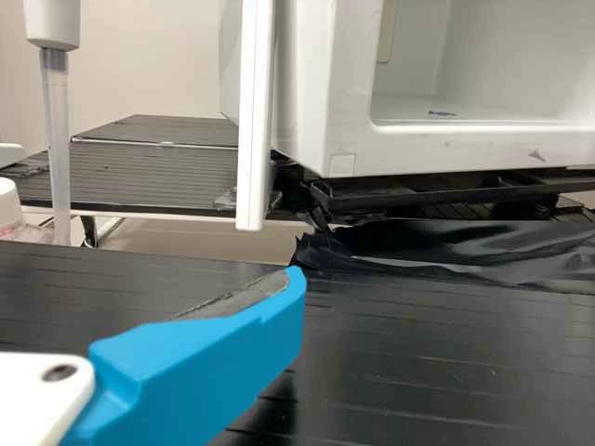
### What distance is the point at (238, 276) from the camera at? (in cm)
approx. 24.6 cm

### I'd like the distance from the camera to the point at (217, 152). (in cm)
approx. 55.0 cm

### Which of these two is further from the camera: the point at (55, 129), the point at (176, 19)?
the point at (176, 19)

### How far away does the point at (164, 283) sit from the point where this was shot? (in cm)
approx. 23.5 cm

